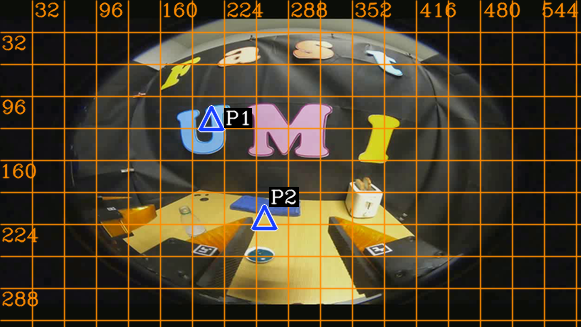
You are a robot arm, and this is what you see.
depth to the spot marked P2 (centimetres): 59.7
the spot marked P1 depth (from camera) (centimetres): 56.2
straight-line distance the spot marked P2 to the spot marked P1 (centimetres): 58.7
